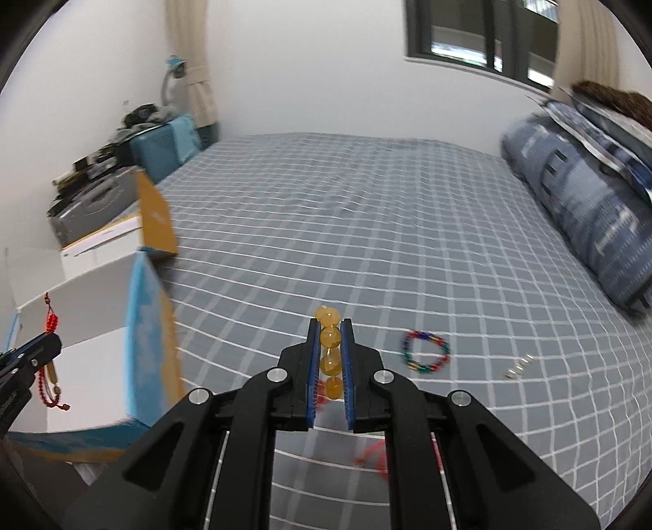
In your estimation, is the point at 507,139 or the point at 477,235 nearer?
the point at 477,235

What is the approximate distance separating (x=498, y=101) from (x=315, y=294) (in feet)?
3.600

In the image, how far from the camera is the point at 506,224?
550mm

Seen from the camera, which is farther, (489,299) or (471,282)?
(471,282)

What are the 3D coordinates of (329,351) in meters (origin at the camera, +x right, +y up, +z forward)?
(-0.002, -0.041, 0.115)

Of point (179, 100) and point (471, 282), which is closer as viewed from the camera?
point (471, 282)

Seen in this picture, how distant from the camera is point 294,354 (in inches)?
3.55

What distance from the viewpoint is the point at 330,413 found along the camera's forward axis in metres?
0.230

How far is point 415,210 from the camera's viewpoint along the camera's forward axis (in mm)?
599

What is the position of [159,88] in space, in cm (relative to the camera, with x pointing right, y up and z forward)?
(-94.7, 96.5, 85.5)

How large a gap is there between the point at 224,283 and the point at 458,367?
36.8 centimetres

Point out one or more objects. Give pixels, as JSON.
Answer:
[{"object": "amber bead bracelet", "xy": [329, 351]}]

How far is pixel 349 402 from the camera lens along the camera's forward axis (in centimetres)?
6.7

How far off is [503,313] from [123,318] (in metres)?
0.602

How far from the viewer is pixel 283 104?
99.0cm

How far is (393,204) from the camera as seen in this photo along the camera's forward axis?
2.049 ft

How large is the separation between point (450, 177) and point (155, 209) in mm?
832

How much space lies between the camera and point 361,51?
2.505ft
